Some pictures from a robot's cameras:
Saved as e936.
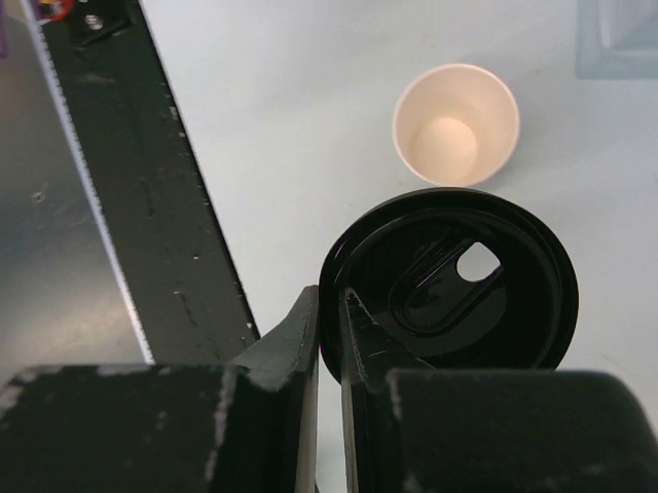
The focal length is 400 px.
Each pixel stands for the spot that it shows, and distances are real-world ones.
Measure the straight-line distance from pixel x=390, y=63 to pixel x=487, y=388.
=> 402 millimeters
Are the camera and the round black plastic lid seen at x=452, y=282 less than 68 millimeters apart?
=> no
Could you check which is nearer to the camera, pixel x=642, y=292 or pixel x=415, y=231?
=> pixel x=415, y=231
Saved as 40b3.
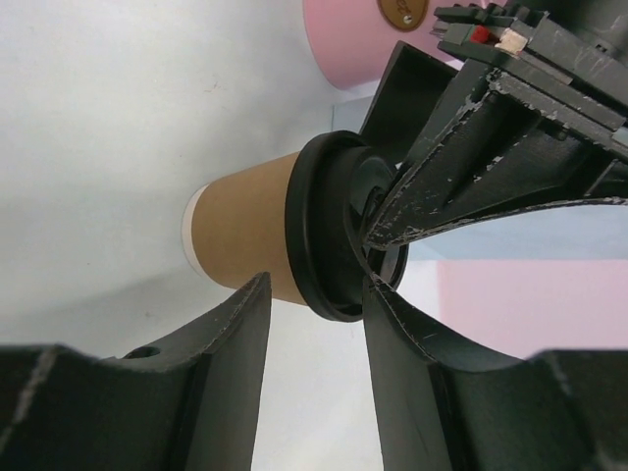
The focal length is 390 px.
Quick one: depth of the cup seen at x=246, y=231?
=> 169 millimeters
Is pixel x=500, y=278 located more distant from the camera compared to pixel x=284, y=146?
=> yes
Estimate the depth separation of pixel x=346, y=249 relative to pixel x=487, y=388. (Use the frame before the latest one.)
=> 110 millimeters
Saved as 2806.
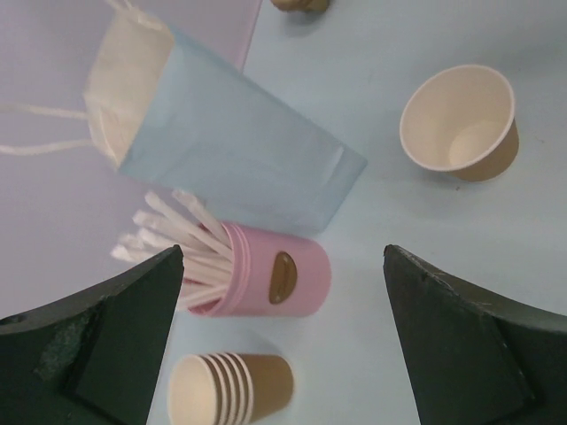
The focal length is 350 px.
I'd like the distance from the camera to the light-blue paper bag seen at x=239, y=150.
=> 316 millimeters
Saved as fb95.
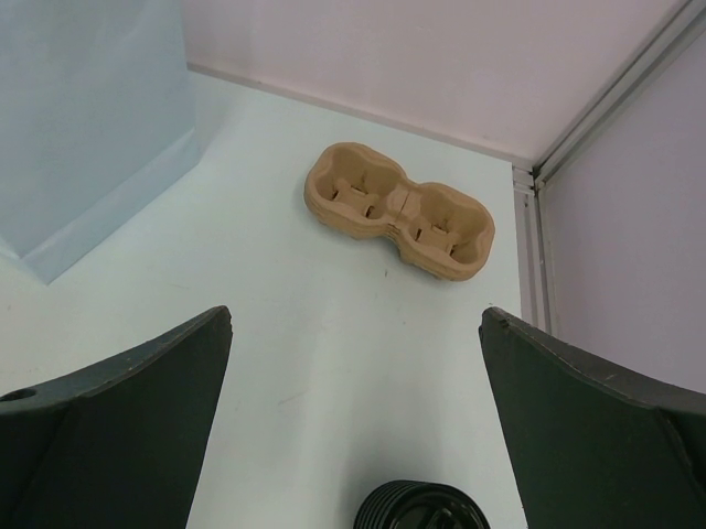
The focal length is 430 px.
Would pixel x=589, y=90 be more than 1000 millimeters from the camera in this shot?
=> no
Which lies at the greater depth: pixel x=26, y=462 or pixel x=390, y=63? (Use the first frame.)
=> pixel x=390, y=63
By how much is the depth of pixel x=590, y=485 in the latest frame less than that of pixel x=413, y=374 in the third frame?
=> 38 millimeters
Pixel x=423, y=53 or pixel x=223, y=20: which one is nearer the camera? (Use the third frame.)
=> pixel x=423, y=53
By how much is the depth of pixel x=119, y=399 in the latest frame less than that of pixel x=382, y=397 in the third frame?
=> 278 millimeters
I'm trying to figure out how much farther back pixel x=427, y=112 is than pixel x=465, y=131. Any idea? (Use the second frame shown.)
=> 90 millimeters
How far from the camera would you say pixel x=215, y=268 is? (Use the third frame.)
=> 402 millimeters
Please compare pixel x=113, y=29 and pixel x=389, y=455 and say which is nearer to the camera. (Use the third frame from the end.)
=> pixel x=389, y=455
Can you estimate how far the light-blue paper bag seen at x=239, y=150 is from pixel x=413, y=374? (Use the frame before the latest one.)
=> 244 millimeters
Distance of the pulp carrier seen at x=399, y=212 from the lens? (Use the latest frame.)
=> 462 millimeters
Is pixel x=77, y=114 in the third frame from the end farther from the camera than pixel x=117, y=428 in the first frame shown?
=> yes
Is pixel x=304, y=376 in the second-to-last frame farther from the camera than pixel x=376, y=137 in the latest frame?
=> no
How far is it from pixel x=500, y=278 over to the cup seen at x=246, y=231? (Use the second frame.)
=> 551 millimeters
